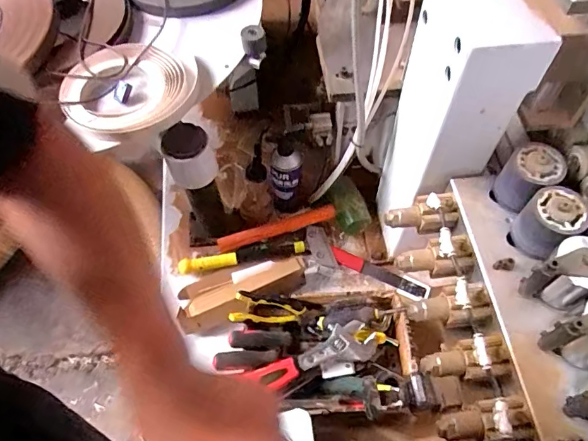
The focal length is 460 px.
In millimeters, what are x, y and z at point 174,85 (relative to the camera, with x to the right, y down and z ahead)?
(-201, -227, 769)

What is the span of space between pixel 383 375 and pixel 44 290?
134.0cm

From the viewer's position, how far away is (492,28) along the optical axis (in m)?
0.53

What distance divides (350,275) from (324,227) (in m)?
0.13

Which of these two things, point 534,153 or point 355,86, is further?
point 355,86

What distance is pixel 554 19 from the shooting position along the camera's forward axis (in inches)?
19.60

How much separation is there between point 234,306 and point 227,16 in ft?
1.70

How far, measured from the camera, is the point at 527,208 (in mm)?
602

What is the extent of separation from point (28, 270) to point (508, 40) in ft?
5.58

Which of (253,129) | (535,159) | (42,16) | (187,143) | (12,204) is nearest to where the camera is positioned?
(12,204)

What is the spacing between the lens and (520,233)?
0.61 metres

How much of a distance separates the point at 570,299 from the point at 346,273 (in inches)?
17.32

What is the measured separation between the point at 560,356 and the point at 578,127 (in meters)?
0.31

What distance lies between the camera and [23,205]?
0.38 metres

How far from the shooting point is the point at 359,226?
964 millimetres

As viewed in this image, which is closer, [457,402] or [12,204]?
[12,204]

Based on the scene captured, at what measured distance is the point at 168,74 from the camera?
0.77 metres

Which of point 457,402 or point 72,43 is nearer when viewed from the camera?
point 457,402

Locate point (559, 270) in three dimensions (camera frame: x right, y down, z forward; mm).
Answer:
(303, 57, 513)

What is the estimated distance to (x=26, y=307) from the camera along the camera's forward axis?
61.67 inches

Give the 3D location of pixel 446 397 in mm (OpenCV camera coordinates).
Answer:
(204, 237, 603)

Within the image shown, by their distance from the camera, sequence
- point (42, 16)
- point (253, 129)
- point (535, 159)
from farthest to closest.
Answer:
point (253, 129)
point (42, 16)
point (535, 159)

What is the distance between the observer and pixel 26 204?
14.88 inches
